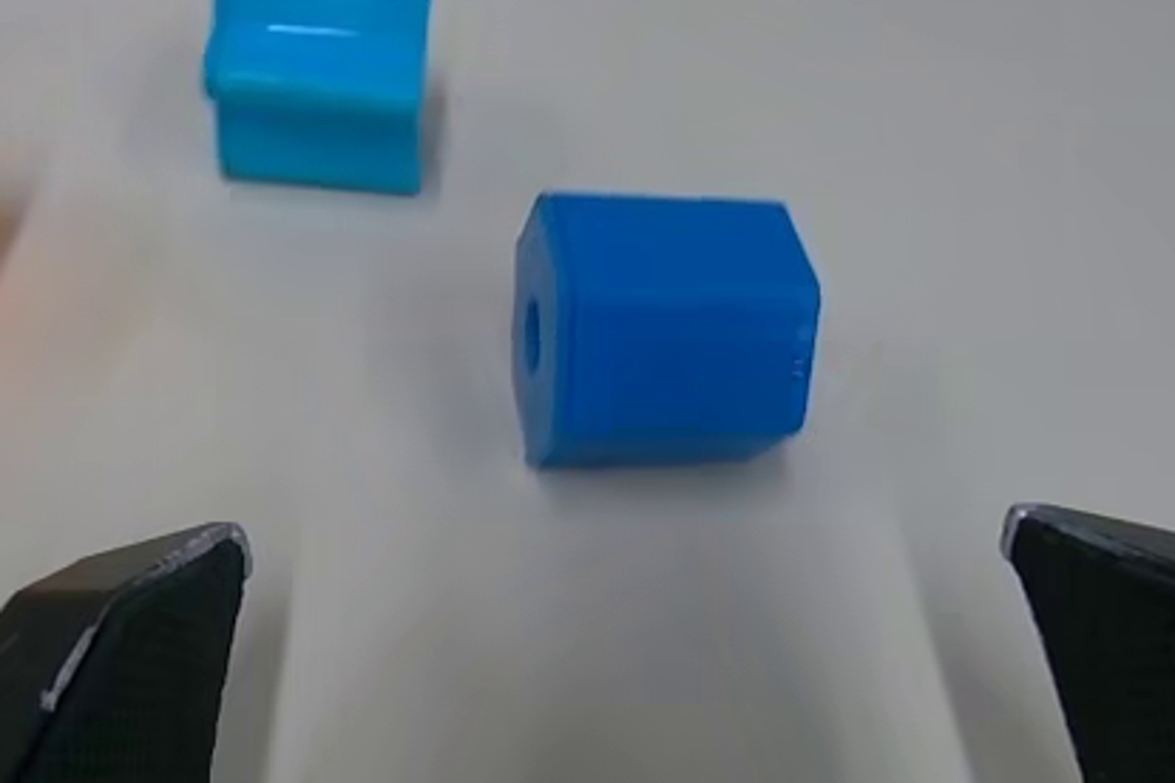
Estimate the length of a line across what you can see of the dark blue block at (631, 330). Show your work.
Real size ≈ 3.8 cm
Edge pixels: (512, 330), (815, 330)
Size in the image = 815 - 512 = 303 px
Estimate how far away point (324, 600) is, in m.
0.126
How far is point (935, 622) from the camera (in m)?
0.134
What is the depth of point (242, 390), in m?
0.145
